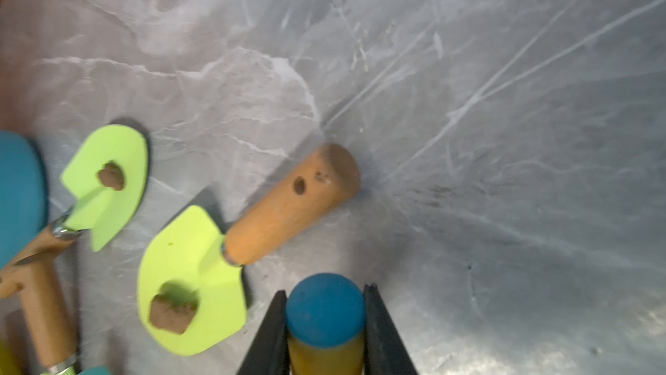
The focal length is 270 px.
Q: Judging sizes from this photo as if everything were the same distance away, would you overestimate or underestimate the size of the blue end cap at 325,303 relative to the pale-green hand trowel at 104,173?
A: Overestimate.
Q: Rebuilding this photo as paper cutout layers, should the blue end cap at 325,303 be placed in front of the pale-green hand trowel?
A: Yes.
Q: If this image were a map with north pointing up, which of the blue end cap at 325,303 or the pale-green hand trowel would lie further north?
A: The pale-green hand trowel.
Q: In OpenGL-style texture coordinates with v = 0 at the bottom of the image, which has the greater v, the pale-green hand trowel or the blue end cap at 325,303?
A: The pale-green hand trowel.
Q: Sweeping across the image from its left edge, which of the blue end cap at 325,303 or the pale-green hand trowel would the gripper draw level with first?
A: The pale-green hand trowel.
Q: Hit the pale-green hand trowel sideways toward the nearest side edge of the frame. Which way is that, left or right?
A: Left.
